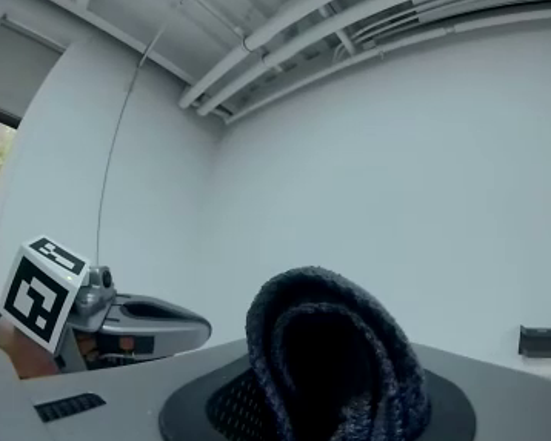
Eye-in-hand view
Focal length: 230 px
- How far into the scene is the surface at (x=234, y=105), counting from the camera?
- 211.0 cm
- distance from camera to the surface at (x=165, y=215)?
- 182.8 cm
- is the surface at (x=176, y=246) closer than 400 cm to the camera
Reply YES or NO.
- YES
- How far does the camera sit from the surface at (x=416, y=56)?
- 95.5 cm
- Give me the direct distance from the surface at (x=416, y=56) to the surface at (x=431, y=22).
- 24.1 cm
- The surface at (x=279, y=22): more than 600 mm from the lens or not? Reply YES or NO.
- YES
